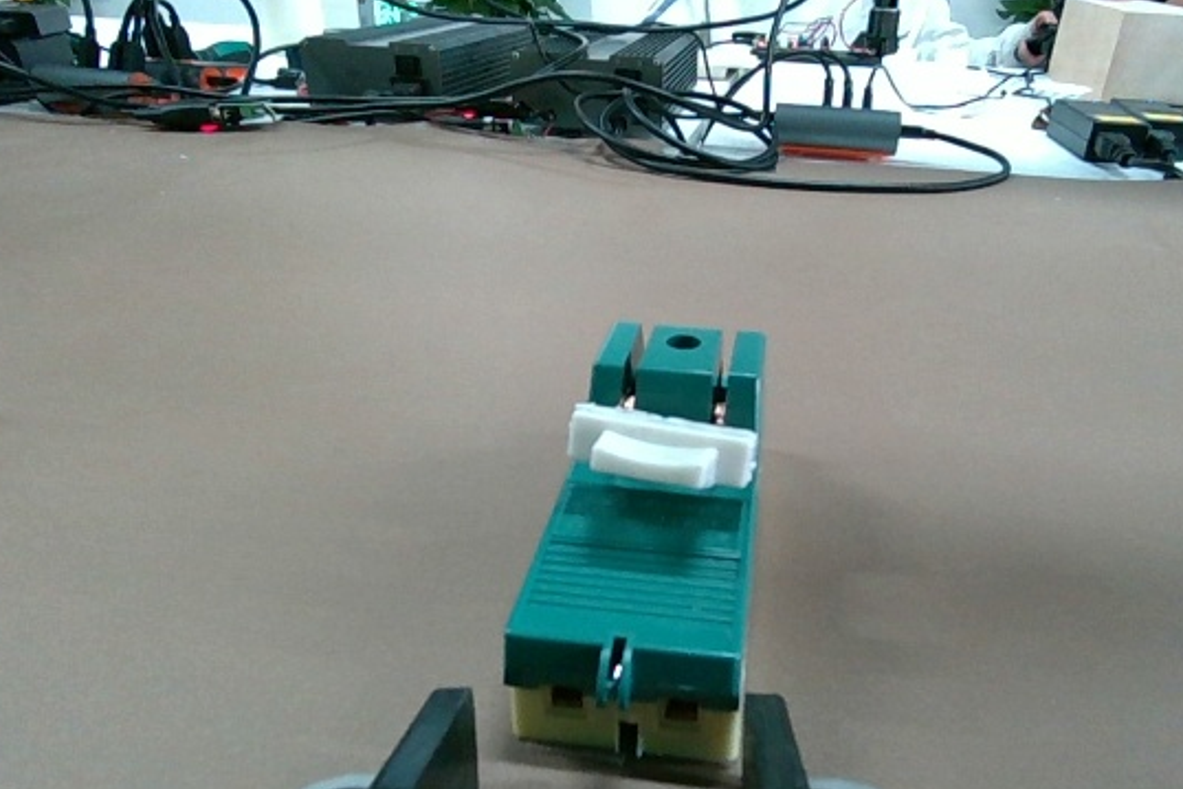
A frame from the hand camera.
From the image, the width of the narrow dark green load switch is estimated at 41 millimetres.
